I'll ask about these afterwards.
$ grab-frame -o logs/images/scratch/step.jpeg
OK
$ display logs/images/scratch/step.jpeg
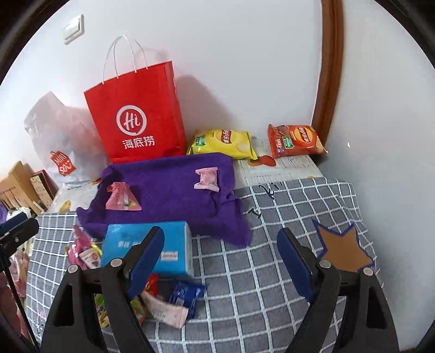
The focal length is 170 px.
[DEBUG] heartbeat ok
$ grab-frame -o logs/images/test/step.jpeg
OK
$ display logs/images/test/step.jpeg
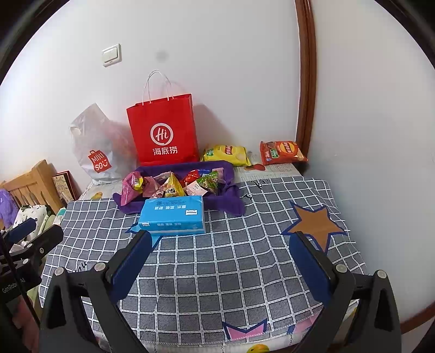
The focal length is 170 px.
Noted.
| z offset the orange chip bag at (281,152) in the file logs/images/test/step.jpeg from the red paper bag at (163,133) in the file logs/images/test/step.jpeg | 0.11 m |
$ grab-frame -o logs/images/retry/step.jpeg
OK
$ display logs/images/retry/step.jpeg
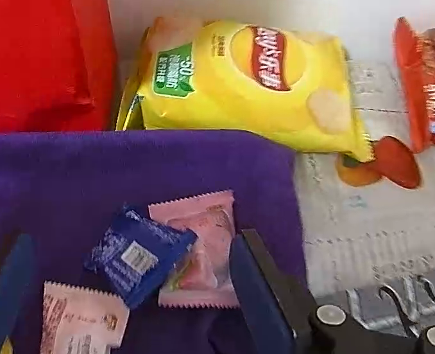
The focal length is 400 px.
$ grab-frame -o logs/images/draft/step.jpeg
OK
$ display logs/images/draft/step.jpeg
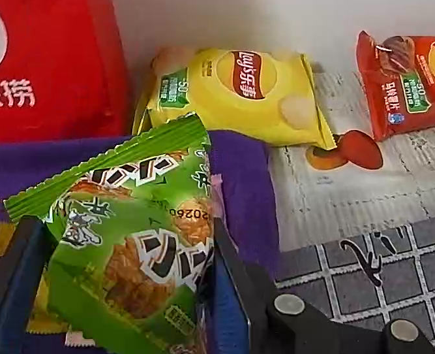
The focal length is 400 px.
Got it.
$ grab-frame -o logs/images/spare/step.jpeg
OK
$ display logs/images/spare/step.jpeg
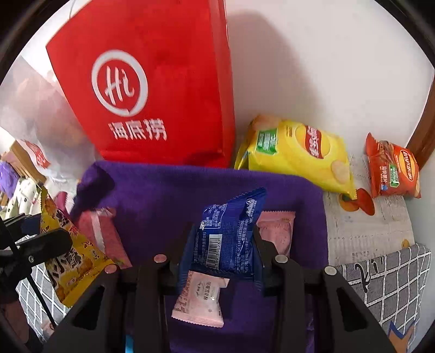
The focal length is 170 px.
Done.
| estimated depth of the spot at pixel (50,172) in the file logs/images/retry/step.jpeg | 0.25 m |
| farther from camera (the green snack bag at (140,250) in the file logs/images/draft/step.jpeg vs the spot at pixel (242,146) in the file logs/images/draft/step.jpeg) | the spot at pixel (242,146) in the file logs/images/draft/step.jpeg |
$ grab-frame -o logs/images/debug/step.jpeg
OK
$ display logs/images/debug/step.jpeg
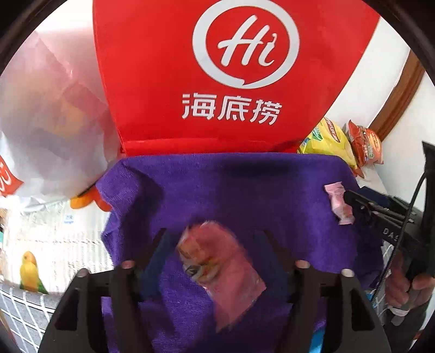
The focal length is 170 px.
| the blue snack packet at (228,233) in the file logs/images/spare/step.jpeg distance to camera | 0.10 m |
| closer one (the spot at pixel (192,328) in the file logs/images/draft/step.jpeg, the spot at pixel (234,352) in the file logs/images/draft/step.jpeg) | the spot at pixel (234,352) in the file logs/images/draft/step.jpeg |
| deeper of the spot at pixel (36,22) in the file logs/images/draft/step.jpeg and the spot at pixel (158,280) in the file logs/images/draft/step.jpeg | the spot at pixel (36,22) in the file logs/images/draft/step.jpeg |
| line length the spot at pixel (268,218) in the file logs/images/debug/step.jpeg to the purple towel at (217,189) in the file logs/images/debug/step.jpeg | 0.07 m |
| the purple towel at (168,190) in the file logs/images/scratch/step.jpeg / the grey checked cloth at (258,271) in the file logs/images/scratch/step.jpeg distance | 0.27 m |
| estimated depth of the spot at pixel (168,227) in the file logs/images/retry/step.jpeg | 0.22 m |
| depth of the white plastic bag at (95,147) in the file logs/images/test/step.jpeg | 0.47 m |
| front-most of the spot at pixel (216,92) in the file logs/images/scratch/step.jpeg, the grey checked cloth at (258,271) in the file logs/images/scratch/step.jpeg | the grey checked cloth at (258,271) in the file logs/images/scratch/step.jpeg |
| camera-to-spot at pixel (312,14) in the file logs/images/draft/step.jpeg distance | 0.42 m |
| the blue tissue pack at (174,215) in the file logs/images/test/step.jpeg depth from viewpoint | 0.37 m |
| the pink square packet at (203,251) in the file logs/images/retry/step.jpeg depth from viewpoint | 0.23 m |
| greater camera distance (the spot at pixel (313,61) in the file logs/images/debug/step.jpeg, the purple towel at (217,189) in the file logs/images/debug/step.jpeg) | the purple towel at (217,189) in the file logs/images/debug/step.jpeg |
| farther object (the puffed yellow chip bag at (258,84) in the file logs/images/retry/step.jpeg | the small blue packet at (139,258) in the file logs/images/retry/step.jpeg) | the puffed yellow chip bag |
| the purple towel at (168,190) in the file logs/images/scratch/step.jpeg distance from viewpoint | 0.38 m |
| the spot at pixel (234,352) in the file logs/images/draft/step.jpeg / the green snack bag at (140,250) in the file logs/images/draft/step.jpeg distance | 0.04 m |
